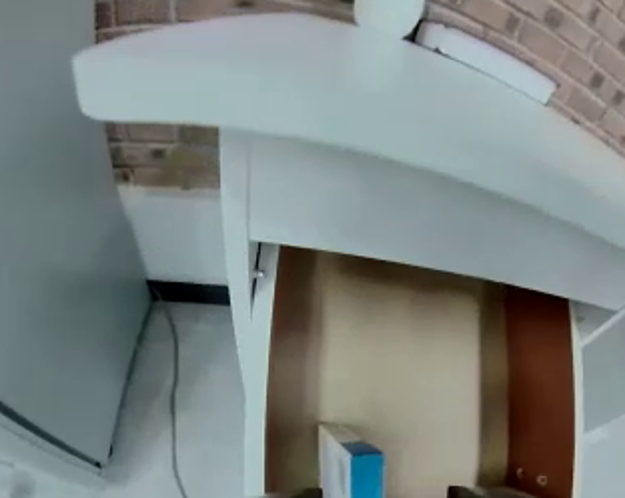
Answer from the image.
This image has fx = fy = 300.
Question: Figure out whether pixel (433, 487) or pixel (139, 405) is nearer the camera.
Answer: Pixel (433, 487) is closer to the camera.

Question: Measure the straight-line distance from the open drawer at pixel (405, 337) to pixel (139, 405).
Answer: Close to 793 millimetres.

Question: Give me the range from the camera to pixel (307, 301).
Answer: I'd say 318 millimetres.

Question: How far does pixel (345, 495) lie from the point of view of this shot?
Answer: Pixel (345, 495) sits about 138 millimetres away.

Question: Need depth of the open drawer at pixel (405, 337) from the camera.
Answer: About 312 millimetres.

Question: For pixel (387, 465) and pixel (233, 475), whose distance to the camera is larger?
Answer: It would be pixel (233, 475).

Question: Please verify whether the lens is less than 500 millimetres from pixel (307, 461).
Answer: Yes.

